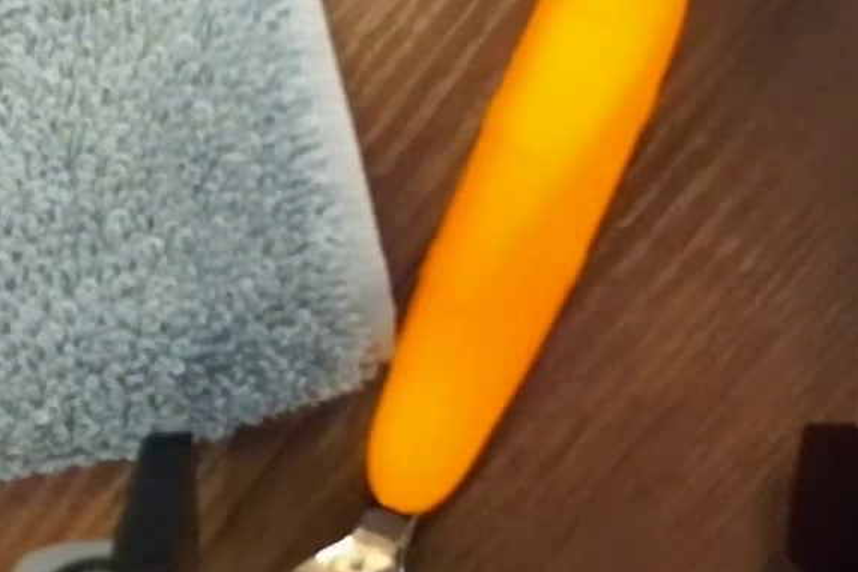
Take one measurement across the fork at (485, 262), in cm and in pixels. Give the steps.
Actual size ≈ 2.1 cm
Edges: (434, 239), (564, 299)
Size in pixels = sqrt((564 - 434)^2 + (299 - 239)^2) = 143 px
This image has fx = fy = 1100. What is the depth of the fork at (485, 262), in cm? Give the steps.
Depth = focal length * actual size / size in pixels = 1100 * 2.1 / 143 = 16.2 cm
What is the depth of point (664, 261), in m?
0.173
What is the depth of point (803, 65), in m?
0.170
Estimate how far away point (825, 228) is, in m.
0.171
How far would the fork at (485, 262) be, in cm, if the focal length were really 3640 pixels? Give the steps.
Depth = focal length * actual size / size in pixels = 3640 * 2.1 / 143 = 53.5 cm
